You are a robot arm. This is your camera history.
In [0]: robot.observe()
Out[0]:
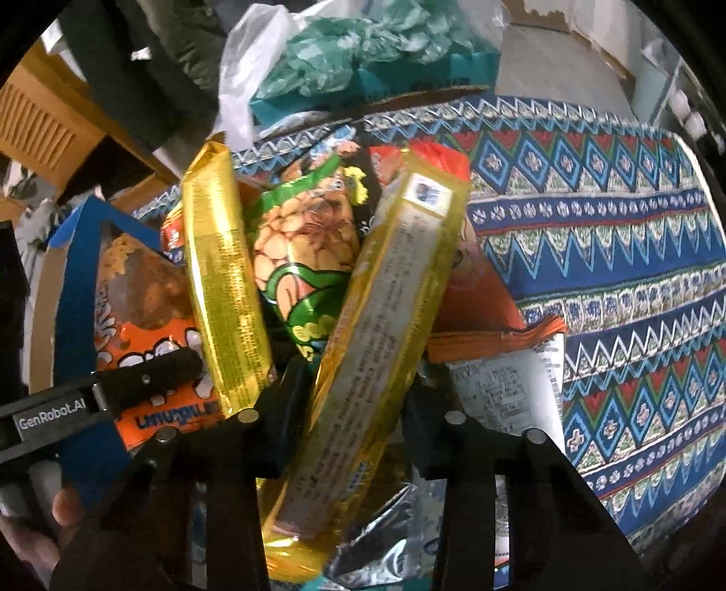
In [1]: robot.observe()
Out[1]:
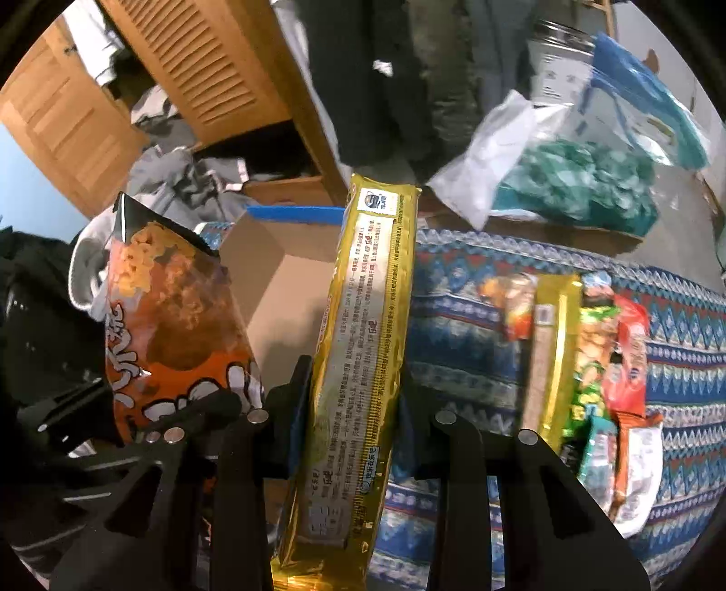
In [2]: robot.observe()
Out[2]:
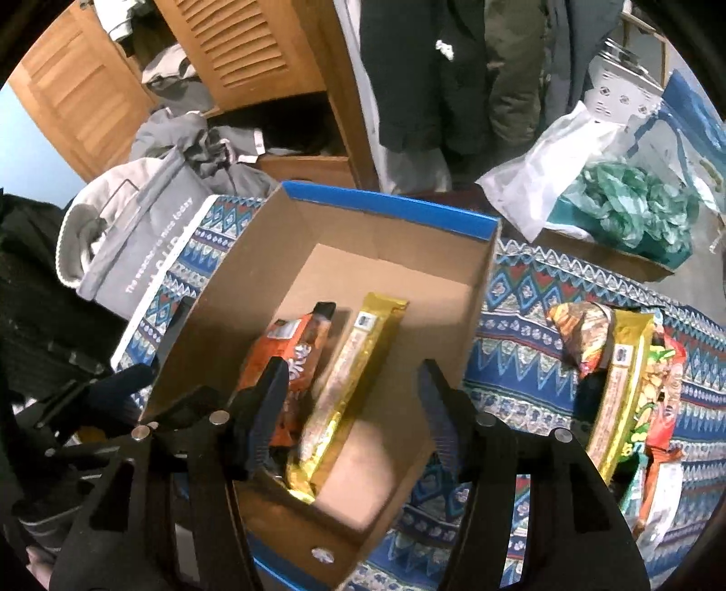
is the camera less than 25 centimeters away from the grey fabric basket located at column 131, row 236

no

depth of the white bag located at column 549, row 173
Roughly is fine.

~31 centimeters

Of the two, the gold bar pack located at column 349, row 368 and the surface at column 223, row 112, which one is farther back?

the surface at column 223, row 112

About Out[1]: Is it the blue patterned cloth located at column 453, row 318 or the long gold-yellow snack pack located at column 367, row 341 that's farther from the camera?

the blue patterned cloth

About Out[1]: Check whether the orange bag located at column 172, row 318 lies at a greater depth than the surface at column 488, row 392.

no

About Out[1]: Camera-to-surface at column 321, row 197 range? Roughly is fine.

~82 centimeters

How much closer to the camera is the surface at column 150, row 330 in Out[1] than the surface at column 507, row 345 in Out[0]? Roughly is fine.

4 centimeters

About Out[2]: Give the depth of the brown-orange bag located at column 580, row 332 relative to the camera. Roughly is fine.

~19 centimeters

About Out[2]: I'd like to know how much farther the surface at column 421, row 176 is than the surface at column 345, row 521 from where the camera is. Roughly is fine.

~46 centimeters

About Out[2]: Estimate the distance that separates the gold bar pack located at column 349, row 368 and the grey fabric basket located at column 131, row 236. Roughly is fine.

~46 centimeters

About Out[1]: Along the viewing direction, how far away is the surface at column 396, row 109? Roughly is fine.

~43 centimeters

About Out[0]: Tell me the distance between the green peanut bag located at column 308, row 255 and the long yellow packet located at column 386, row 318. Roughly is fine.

~5 centimeters

